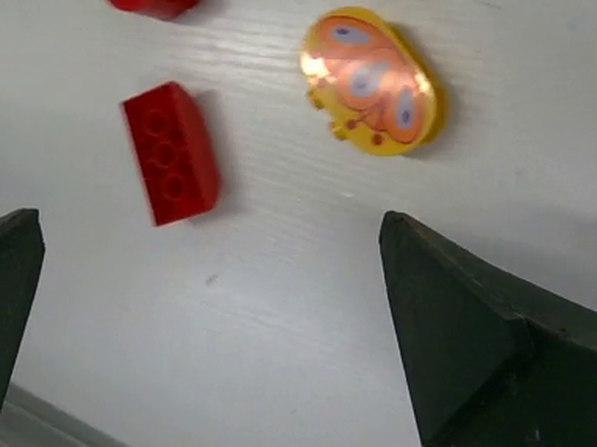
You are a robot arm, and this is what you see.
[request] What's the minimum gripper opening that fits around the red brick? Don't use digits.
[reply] four centimetres
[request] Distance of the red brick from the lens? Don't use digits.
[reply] thirty centimetres
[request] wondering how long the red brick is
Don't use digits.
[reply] six centimetres
